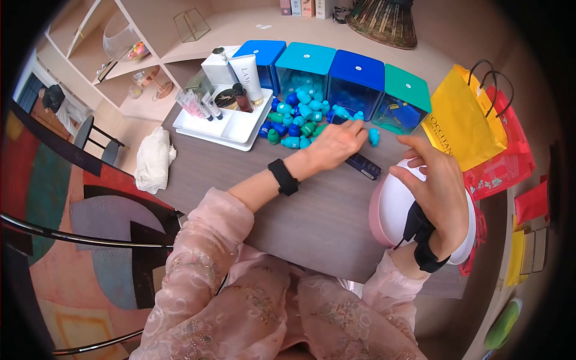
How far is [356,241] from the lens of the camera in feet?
1.12

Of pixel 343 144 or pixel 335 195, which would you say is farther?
pixel 335 195

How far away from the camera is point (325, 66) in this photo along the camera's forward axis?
0.33m

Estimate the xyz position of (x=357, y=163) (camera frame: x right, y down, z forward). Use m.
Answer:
(0.163, -0.051, 0.367)

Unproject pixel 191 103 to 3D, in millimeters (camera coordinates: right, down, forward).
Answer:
(-227, -215, 395)

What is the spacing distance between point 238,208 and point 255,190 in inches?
1.52

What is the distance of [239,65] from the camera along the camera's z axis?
32.7cm

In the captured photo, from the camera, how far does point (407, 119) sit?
334 mm

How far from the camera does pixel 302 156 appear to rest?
29.4cm

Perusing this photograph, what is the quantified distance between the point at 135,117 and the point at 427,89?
2.15 metres

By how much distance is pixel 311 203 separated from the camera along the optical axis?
374 millimetres

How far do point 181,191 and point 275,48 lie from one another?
1.438ft

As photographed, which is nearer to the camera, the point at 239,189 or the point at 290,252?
the point at 239,189

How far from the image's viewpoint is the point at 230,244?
0.27m

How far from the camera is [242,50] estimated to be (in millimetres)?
380

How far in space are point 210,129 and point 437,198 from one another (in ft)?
1.63

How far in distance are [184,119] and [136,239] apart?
0.59m

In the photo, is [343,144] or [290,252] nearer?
[343,144]

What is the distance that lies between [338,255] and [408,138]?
25.6 centimetres

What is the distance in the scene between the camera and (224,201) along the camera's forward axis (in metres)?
0.27

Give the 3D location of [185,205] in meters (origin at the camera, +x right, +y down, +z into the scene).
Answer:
(-0.240, 0.046, 0.424)
